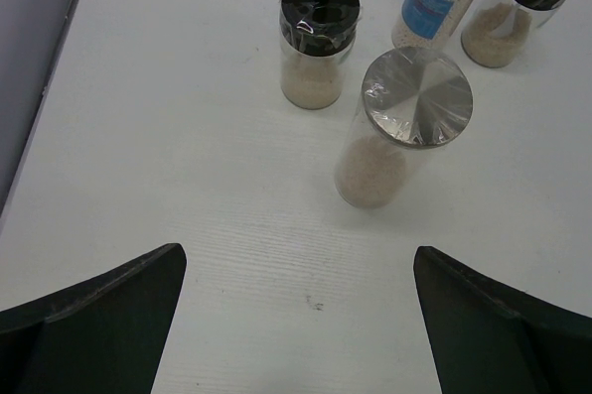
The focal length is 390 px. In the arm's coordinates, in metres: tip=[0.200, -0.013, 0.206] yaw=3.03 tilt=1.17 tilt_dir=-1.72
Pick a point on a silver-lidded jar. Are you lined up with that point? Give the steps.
Silver-lidded jar: pixel (397, 128)
Spot straight below the gripper: (288, 291)
Gap right in the image ≈ 0.057 m
Gap up in the image ≈ 0.080 m
Image right, in the arm's axes = (cos(yaw), sin(yaw)) = (cos(3.03), sin(3.03)) = (-0.994, 0.111)
Image up, in the arm's axes = (-sin(yaw), cos(yaw)) = (-0.111, -0.994)
Move = gap right · image right + gap up · image up = 0.057 · (-0.994, 0.111) + 0.080 · (-0.111, -0.994) = (-0.066, -0.073) m
Goal = tip + move = (0.200, -0.013) + (-0.066, -0.073) = (0.134, -0.086) m
Distance to move = √((-0.066)² + (-0.073)²) = 0.098 m
Lined up (within 0.02 m)? 0.098 ≥ 0.02, so no
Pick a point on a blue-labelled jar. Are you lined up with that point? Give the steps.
Blue-labelled jar: pixel (437, 4)
Spot straight below the gripper: (288, 291)
Gap right in the image ≈ 0.124 m
Gap up in the image ≈ 0.241 m
Image right, in the arm's axes = (cos(yaw), sin(yaw)) = (cos(3.03), sin(3.03)) = (-0.994, 0.111)
Image up, in the arm's axes = (-sin(yaw), cos(yaw)) = (-0.111, -0.994)
Move = gap right · image right + gap up · image up = 0.124 · (-0.994, 0.111) + 0.241 · (-0.111, -0.994) = (-0.150, -0.226) m
Goal = tip + move = (0.200, -0.013) + (-0.150, -0.226) = (0.050, -0.239) m
Distance to move = √((-0.150)² + (-0.226)²) = 0.271 m
Lined up (within 0.02 m)? 0.271 ≥ 0.02, so no
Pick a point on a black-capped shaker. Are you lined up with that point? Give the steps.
Black-capped shaker: pixel (318, 39)
Spot straight below the gripper: (288, 291)
Gap right in the image ≈ 0.016 m
Gap up in the image ≈ 0.177 m
Image right, in the arm's axes = (cos(yaw), sin(yaw)) = (cos(3.03), sin(3.03)) = (-0.994, 0.111)
Image up, in the arm's axes = (-sin(yaw), cos(yaw)) = (-0.111, -0.994)
Move = gap right · image right + gap up · image up = 0.016 · (-0.994, 0.111) + 0.177 · (-0.111, -0.994) = (-0.036, -0.174) m
Goal = tip + move = (0.200, -0.013) + (-0.036, -0.174) = (0.164, -0.187) m
Distance to move = √((-0.036)² + (-0.174)²) = 0.178 m
Lined up (within 0.02 m)? 0.178 ≥ 0.02, so no
